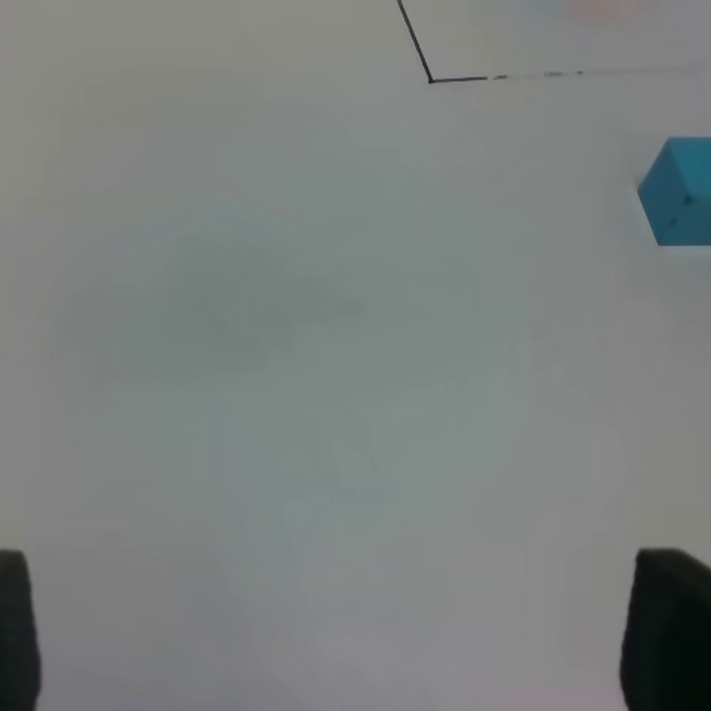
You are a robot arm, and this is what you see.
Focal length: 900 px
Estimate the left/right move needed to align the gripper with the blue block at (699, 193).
16.8 cm right

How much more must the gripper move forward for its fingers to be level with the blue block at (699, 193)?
29.5 cm

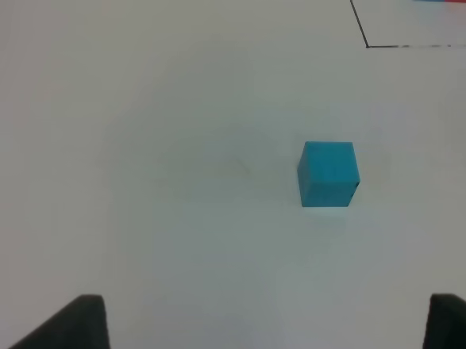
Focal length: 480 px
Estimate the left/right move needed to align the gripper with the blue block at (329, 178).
5.0 cm right

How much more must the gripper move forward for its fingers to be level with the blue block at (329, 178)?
22.6 cm

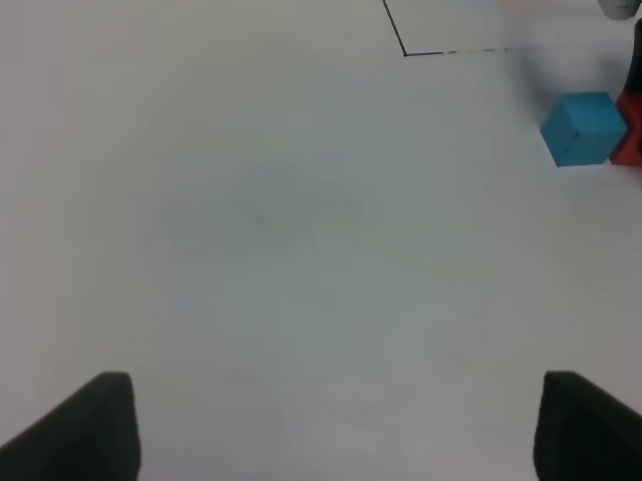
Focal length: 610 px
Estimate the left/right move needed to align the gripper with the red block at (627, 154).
20.6 cm right

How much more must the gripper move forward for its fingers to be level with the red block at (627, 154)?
31.1 cm

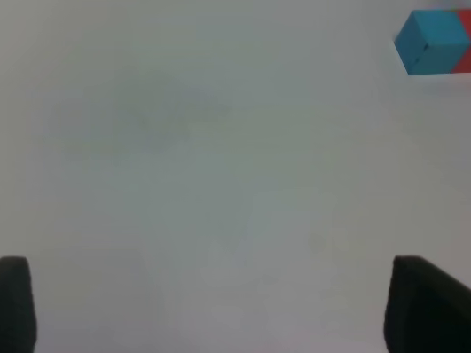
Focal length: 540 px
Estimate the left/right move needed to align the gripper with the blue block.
17.0 cm right

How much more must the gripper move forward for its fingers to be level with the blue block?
29.4 cm

